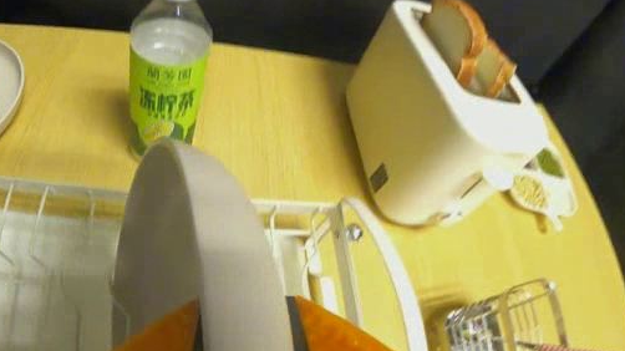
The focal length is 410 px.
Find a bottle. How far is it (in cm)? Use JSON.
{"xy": [168, 65], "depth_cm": 27.6}
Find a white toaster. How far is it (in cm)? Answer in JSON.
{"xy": [431, 131], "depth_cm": 31.5}
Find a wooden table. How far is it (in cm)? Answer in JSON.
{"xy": [280, 126], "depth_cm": 45.0}
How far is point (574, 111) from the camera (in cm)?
79.2
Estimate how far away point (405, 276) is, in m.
0.21
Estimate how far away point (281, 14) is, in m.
0.57
